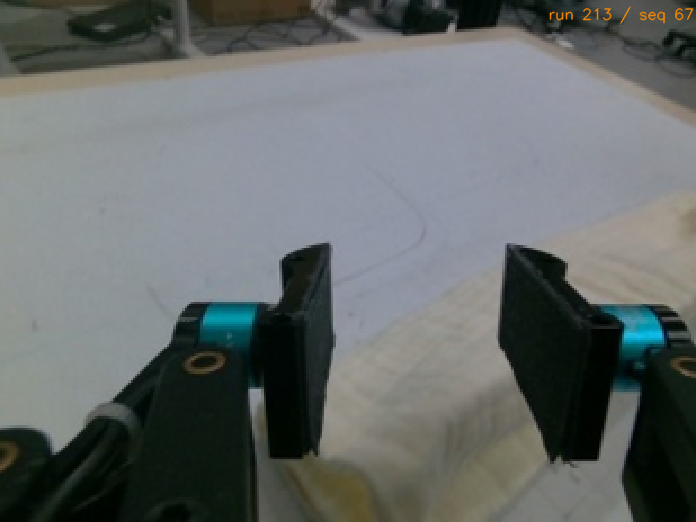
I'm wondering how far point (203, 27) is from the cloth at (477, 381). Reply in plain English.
~235.1 cm
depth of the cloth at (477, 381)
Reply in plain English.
That's 17.7 cm.
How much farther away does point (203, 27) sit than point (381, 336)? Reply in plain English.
The gap is 193.8 cm.
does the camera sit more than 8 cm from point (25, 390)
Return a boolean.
True
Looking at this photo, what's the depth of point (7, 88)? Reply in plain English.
I'd estimate 31.7 cm.
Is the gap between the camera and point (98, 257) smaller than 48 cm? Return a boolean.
True
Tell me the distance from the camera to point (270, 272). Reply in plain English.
Roughly 22.1 cm from the viewpoint.
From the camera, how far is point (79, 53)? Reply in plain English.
Somewhere near 179.6 cm.
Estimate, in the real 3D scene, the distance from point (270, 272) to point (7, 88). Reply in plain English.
Best guess: 24.0 cm.
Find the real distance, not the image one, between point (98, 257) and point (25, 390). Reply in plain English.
Somewhere around 6.6 cm.
